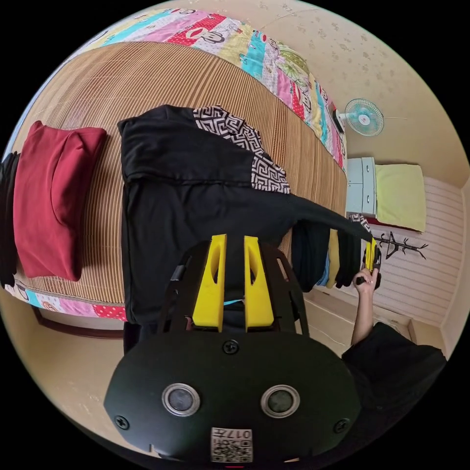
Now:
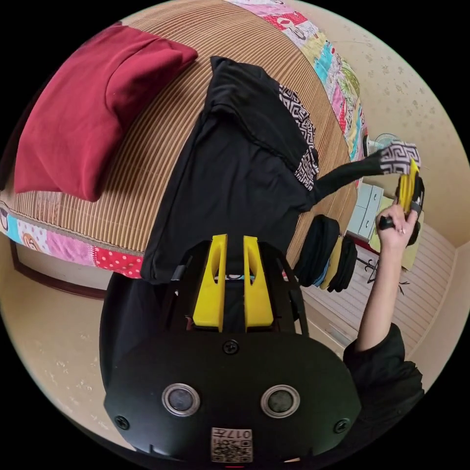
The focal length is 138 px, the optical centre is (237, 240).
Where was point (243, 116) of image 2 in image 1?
[158, 169]
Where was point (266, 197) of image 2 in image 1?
[217, 228]
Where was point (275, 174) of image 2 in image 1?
[221, 201]
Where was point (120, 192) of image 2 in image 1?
[95, 266]
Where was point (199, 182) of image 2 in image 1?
[144, 242]
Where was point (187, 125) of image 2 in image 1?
[119, 200]
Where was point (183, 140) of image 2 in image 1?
[121, 212]
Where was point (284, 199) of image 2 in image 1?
[241, 221]
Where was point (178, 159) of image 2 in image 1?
[121, 230]
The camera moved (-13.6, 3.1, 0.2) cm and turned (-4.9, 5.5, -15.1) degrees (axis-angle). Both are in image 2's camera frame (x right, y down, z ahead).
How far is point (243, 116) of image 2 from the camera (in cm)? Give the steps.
Same point in image 1: (158, 169)
Lens distortion: too large to triangulate
Estimated depth ≈ 18.8 cm
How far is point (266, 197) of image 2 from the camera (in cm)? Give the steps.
Same point in image 1: (217, 228)
Lens distortion: small
With the camera's turn undone = (217, 228) rotated by (4.9, -5.5, 15.1) degrees = (209, 209)
Parallax in x = 209 - 266 = -57 px
Pixels from centre = 209 - 237 = -28 px
Depth = (focal length * move right - pixels from centre * move ahead) / parallax = (138 * (-13.6) - (-28) * 0.2) / (-57) = (-1876.8 - (-5.6)) / (-57) = -1871.2 / (-57) = 32.8 cm
